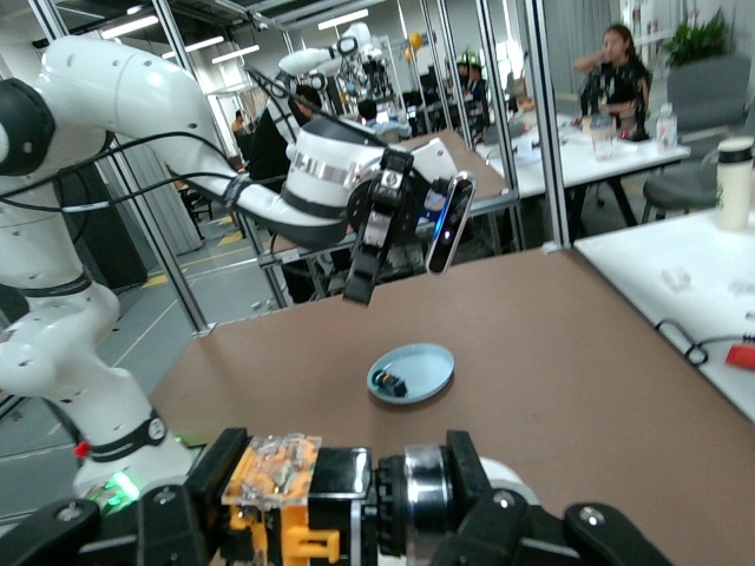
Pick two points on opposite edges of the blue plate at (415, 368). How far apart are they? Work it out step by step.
Actual span ≈ 17.9 cm
Edges: (368, 374), (452, 374)
Span in pixels = 452 - 368 = 84 px
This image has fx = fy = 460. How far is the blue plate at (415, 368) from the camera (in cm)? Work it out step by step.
Distance = focal length * actual span / span in pixels = 460 * 17.9 / 84 = 98.0 cm
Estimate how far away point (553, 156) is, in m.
1.243
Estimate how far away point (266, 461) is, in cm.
13.8
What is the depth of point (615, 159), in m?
2.037
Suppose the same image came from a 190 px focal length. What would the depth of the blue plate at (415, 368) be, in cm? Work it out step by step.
Distance = focal length * actual span / span in pixels = 190 * 17.9 / 84 = 40.5 cm
